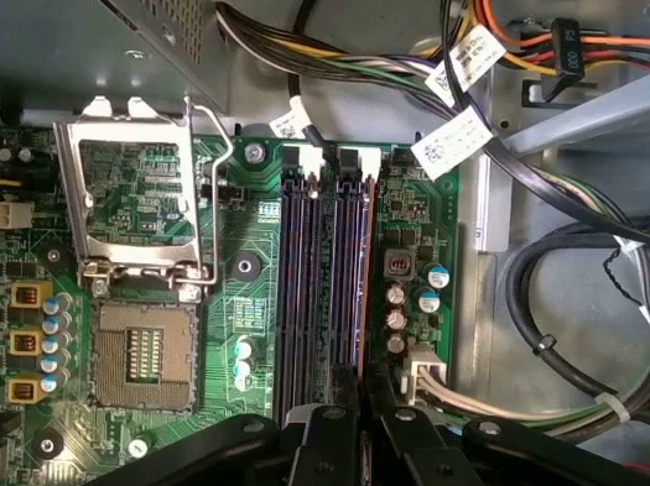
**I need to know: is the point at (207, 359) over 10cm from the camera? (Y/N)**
Y.

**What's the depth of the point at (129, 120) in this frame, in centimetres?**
~16.2cm.

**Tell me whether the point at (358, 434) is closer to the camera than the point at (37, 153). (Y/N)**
Y.

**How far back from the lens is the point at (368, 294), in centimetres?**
~18.2cm.

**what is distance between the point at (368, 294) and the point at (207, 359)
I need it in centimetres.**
~6.8cm.

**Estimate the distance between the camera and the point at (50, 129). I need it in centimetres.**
~18.7cm.

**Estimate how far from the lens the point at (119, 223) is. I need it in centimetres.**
~18.9cm.

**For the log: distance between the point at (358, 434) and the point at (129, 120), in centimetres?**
~12.2cm.

